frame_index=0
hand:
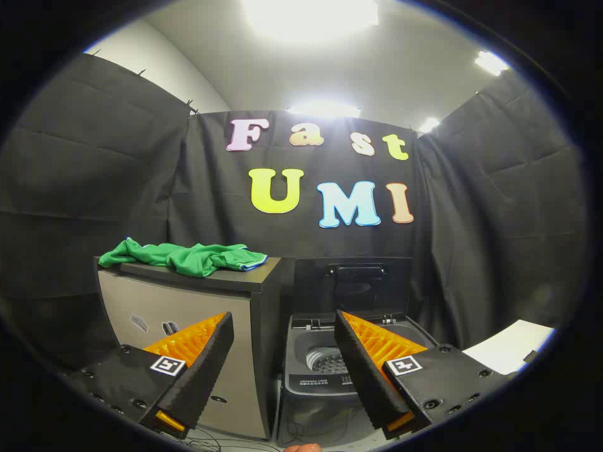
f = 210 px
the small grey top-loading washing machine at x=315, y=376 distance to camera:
11.8 in
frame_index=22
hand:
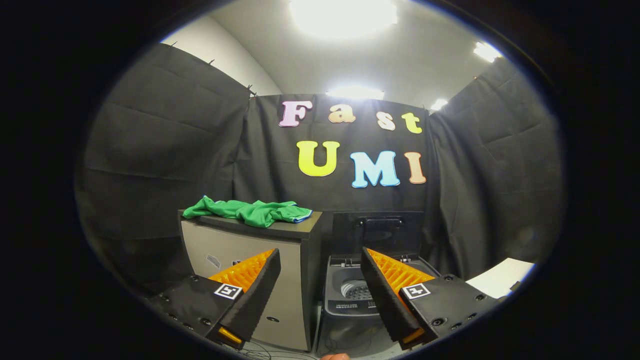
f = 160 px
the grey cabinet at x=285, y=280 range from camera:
11.8 in
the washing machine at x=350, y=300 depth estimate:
13.1 in
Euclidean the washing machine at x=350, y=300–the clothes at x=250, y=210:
14.7 in
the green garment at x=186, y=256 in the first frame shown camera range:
11.7 in
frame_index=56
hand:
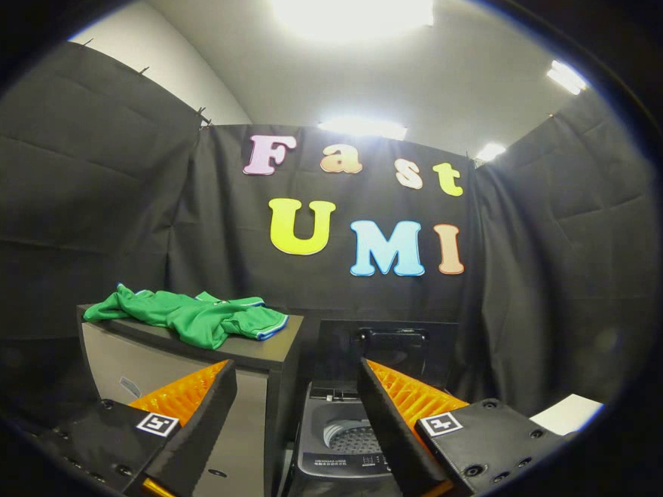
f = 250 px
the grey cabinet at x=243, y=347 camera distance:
11.0 in
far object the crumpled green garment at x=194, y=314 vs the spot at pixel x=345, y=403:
the spot at pixel x=345, y=403
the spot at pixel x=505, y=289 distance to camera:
39.3 in
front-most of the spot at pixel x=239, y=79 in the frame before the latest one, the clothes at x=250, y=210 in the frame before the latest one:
the clothes at x=250, y=210 in the frame before the latest one
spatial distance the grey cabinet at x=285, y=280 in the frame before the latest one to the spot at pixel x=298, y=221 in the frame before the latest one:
6.6 in
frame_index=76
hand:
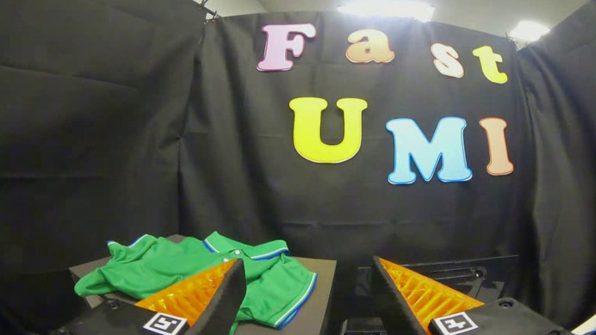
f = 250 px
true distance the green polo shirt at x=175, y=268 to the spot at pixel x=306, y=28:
49.3 in
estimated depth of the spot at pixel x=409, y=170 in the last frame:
37.4 in
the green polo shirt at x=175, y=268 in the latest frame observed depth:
12.9 in
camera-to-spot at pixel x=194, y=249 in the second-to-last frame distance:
39.6 in
